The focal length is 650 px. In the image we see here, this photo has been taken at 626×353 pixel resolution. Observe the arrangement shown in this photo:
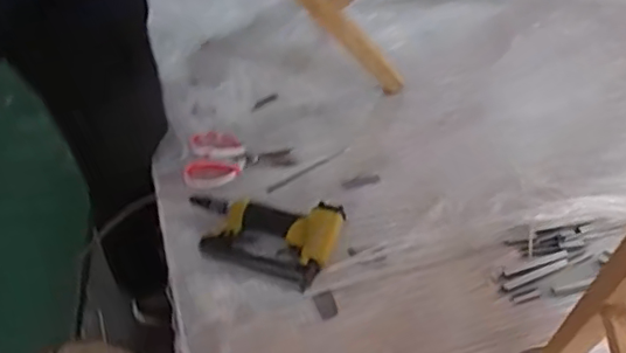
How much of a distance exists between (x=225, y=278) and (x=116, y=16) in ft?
1.513

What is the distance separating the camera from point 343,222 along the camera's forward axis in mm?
989

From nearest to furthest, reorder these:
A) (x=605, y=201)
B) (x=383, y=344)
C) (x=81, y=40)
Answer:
(x=383, y=344) < (x=605, y=201) < (x=81, y=40)

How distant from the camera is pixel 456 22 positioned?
4.142 feet

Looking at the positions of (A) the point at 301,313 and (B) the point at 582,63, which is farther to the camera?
(B) the point at 582,63

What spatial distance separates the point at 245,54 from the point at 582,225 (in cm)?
66.4

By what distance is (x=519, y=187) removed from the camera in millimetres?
1013

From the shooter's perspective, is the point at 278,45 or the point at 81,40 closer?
the point at 81,40

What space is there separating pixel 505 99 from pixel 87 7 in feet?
2.295

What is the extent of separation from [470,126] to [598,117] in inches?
8.71

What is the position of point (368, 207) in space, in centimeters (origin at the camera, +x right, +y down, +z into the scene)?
(8.7, 4.9, 102.5)

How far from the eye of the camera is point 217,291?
0.954 metres

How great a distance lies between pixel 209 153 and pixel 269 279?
0.258 metres

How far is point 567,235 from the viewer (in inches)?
38.16

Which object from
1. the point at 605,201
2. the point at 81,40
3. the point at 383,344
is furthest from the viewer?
the point at 81,40

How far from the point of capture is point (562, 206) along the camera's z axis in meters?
0.985

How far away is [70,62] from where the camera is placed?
3.822ft

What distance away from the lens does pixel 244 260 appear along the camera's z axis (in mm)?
976

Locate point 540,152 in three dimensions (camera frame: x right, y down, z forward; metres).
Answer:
(0.367, -0.039, 1.054)

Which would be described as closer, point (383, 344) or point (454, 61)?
point (383, 344)

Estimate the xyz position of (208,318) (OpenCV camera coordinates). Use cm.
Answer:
(-15.0, 20.3, 93.7)

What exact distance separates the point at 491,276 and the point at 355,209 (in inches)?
8.89

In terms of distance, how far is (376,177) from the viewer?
3.469 feet
